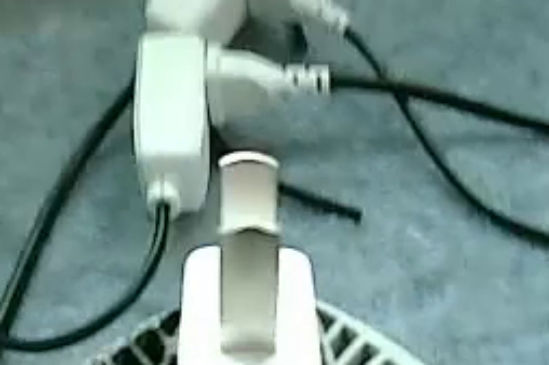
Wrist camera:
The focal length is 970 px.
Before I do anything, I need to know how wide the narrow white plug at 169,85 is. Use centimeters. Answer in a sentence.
The width across the narrow white plug at 169,85 works out to 2.1 cm.

